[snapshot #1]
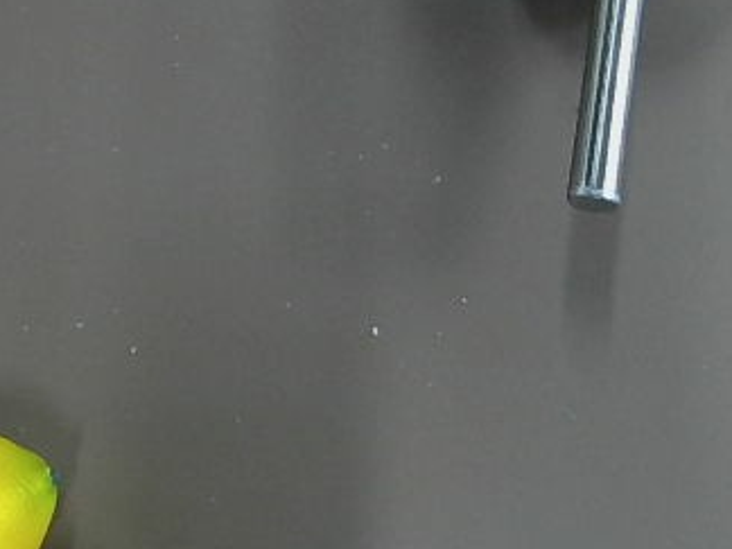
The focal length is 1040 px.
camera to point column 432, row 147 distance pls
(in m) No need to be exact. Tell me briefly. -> 0.42 m or so.
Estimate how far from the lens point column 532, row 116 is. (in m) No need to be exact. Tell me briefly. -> I'd say 0.42 m.
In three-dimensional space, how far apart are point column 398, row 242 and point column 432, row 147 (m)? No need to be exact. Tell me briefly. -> 0.04 m or so.
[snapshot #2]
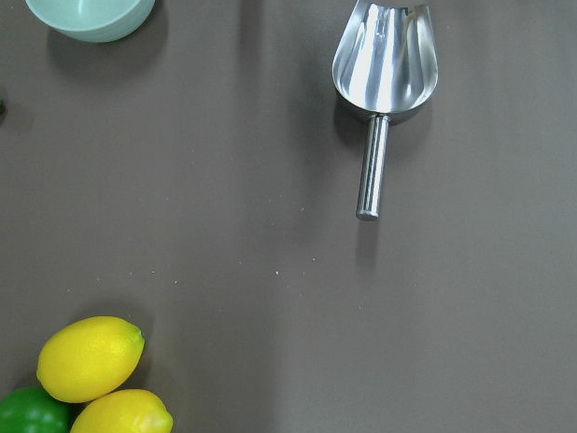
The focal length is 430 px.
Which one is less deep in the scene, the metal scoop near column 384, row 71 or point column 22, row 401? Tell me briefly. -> Point column 22, row 401, I think.
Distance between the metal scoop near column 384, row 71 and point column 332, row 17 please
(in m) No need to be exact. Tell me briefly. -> Looks like 0.09 m.
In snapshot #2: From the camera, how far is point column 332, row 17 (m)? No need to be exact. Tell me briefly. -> 0.45 m, roughly.
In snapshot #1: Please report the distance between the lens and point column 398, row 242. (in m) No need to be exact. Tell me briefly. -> Approximately 0.42 m.
